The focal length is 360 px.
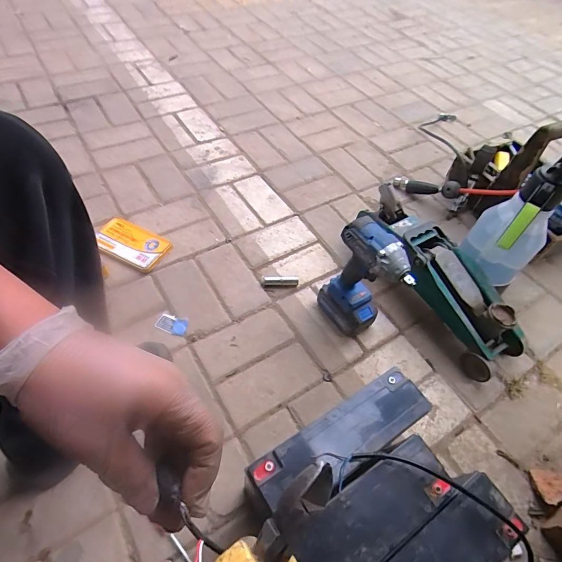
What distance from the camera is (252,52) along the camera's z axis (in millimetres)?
1507

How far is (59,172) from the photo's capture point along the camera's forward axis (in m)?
0.34

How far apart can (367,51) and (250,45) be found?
0.53 meters

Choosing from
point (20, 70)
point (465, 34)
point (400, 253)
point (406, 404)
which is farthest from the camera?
point (465, 34)

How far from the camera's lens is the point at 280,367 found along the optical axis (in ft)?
2.23

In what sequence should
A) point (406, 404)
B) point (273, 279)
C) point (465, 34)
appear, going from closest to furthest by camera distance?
1. point (406, 404)
2. point (273, 279)
3. point (465, 34)

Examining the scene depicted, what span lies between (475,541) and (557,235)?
0.71 m

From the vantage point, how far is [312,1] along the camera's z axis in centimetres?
194.0

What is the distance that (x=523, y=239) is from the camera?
0.70 metres

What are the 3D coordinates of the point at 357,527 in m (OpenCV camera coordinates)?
(0.085, 0.274, 0.396)

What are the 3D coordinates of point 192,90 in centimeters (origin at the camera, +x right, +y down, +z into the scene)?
(-31.7, -68.1, 127.0)

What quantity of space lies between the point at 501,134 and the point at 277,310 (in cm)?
105.2

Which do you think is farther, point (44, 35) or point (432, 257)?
point (44, 35)

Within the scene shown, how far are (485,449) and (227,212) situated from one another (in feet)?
2.45

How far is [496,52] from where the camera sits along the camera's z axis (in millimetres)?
1681

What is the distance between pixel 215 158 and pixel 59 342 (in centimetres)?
94.8

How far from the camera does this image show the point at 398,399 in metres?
0.48

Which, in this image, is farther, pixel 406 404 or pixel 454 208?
pixel 454 208

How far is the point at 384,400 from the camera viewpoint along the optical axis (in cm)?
48.3

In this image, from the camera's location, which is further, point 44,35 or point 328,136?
point 44,35

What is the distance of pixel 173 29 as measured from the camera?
154.6 centimetres

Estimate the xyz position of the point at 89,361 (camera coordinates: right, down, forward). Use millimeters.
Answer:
(-103, 44, 191)

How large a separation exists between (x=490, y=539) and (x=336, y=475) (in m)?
0.18
